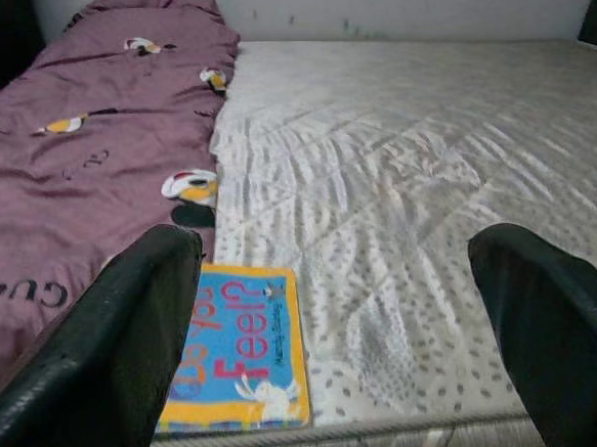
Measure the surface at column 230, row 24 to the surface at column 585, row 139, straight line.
around 107.3 cm
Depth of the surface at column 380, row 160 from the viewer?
around 66.4 cm
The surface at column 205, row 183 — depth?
around 56.9 cm
